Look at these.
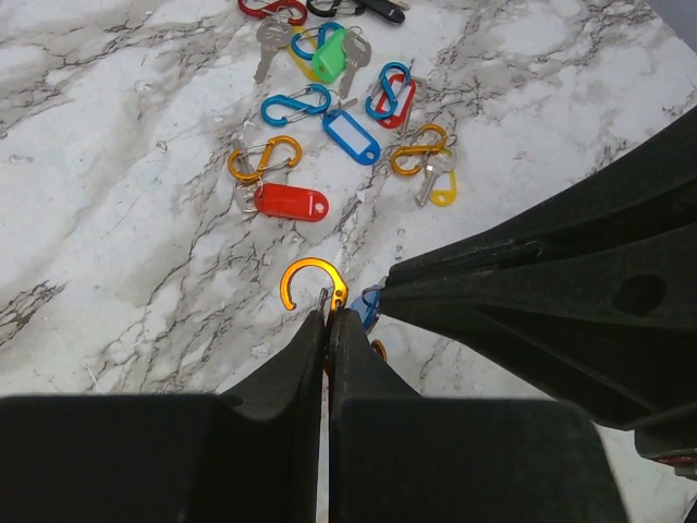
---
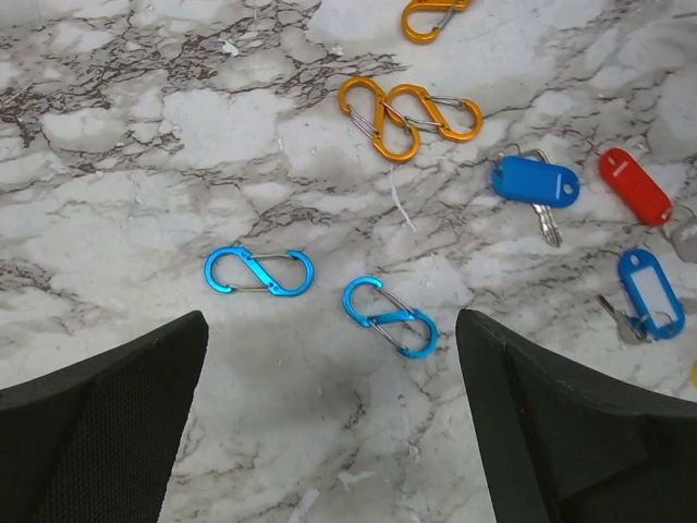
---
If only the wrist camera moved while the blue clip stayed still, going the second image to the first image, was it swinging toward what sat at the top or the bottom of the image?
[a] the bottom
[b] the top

a

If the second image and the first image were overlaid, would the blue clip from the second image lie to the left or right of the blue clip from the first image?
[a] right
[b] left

a

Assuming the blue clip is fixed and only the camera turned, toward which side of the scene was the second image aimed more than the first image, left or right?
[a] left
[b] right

a

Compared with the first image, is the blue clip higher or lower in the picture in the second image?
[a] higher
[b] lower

b

